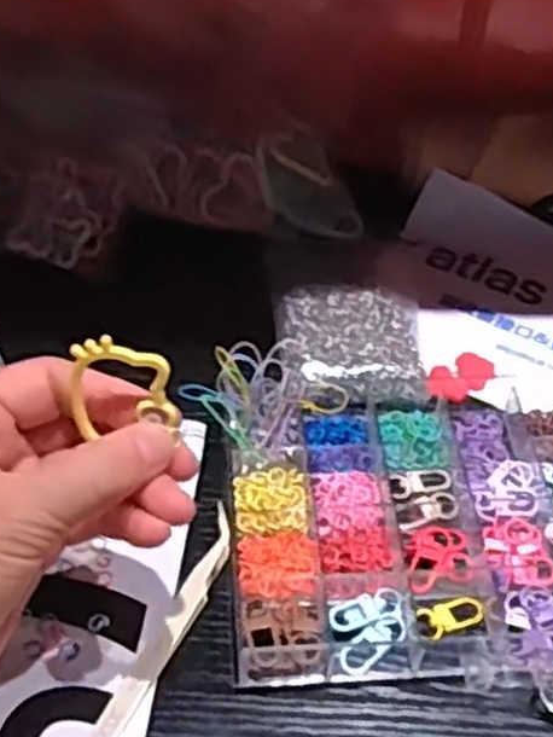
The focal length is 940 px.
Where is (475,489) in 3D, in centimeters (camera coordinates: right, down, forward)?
(8.8, 5.4, 41.2)

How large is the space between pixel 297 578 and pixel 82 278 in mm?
228

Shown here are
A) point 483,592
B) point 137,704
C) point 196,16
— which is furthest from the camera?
point 196,16

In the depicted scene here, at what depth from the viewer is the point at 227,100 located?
0.54 meters

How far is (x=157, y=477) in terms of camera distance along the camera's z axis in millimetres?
308

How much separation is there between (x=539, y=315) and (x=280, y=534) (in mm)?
204

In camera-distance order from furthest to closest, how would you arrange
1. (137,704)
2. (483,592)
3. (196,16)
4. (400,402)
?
(196,16) → (400,402) → (483,592) → (137,704)

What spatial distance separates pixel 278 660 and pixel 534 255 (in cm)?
29.4

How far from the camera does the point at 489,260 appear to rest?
0.54 m

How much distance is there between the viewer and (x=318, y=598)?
0.37 m

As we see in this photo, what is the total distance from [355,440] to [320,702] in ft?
0.42

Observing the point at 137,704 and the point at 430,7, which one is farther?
the point at 430,7

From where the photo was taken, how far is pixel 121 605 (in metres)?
0.37

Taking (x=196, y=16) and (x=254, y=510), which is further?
(x=196, y=16)

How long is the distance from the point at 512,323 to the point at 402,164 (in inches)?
4.62

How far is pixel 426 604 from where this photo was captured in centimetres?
37.6

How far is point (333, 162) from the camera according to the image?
0.55 metres

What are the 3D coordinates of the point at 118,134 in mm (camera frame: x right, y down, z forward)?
(-86, -126, 526)

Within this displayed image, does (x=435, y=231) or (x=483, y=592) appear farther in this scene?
(x=435, y=231)

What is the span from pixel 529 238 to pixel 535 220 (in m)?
0.01

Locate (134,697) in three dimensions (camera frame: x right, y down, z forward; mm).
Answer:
(-53, 124, 342)

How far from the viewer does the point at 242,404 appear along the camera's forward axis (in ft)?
1.39

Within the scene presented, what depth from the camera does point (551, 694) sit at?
34.9 cm
